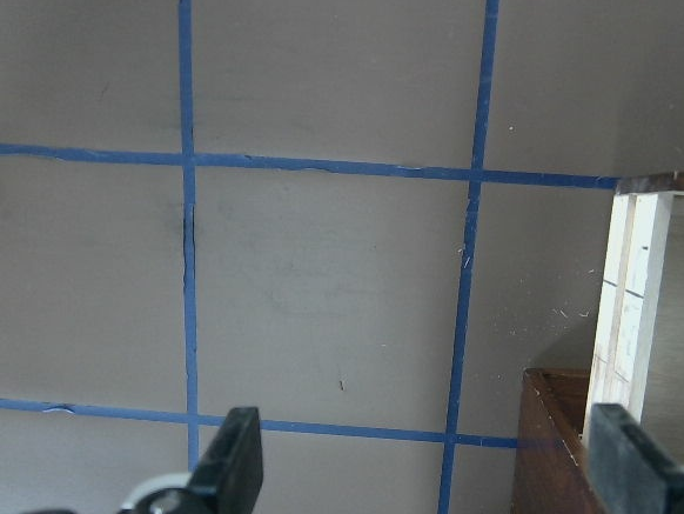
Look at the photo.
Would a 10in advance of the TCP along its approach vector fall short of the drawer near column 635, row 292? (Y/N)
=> N
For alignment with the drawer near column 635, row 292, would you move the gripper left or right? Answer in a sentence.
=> From the hand's current position, the drawer near column 635, row 292 is to the right.
